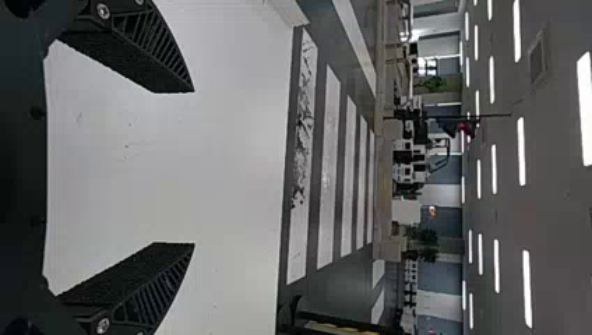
1. Tell me how far into the scene the spot at pixel (345, 300) sits, measured from the camera. In cm, please. Number only.
424
2. Is the spot at pixel (443, 217) or is the spot at pixel (560, 218) the farther one from the camera?
spot at pixel (443, 217)
3. closer to camera: the spot at pixel (541, 76) or the spot at pixel (67, 109)?
spot at pixel (67, 109)
